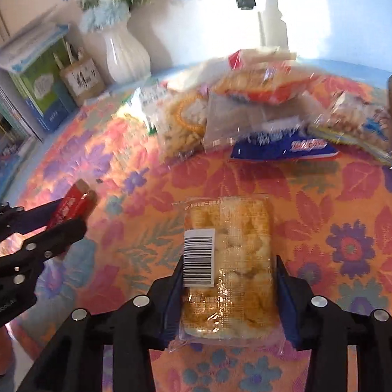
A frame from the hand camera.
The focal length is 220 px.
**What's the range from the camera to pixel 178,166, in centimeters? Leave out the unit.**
21.6

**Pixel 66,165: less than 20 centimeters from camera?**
no

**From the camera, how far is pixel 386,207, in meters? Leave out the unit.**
0.127

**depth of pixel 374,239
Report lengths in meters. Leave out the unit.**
0.118

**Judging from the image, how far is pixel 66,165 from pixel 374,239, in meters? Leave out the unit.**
0.394

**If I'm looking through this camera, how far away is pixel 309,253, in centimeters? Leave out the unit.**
13.2

